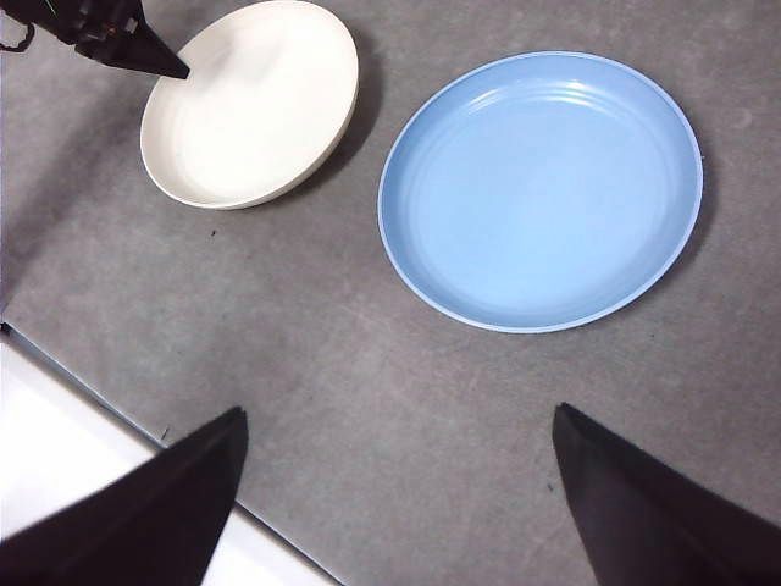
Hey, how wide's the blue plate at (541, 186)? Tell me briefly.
Something like 197 mm.
